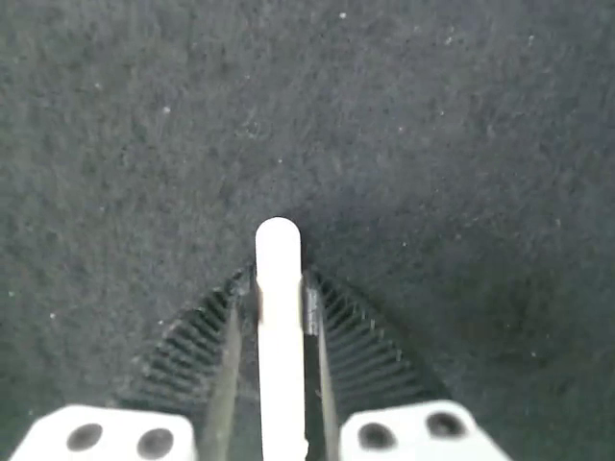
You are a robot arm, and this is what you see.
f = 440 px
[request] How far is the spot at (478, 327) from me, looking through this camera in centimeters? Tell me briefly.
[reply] The depth of the spot at (478, 327) is 12.4 cm.
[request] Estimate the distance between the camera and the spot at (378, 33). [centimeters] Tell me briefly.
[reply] The spot at (378, 33) is at a depth of 10.3 cm.
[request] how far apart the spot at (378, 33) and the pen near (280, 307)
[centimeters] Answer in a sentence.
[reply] Going straight from the spot at (378, 33) to the pen near (280, 307) covers 7.4 cm.
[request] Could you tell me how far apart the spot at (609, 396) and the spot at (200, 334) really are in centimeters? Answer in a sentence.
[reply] As the crow flies, the spot at (609, 396) to the spot at (200, 334) is 12.3 cm.
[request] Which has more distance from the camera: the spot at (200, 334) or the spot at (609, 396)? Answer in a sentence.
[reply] From the camera's viewpoint, the farther of the spot at (609, 396) and the spot at (200, 334) is the spot at (609, 396).
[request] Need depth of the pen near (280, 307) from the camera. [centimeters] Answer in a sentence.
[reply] The distance from the camera to the pen near (280, 307) is 11.9 cm.
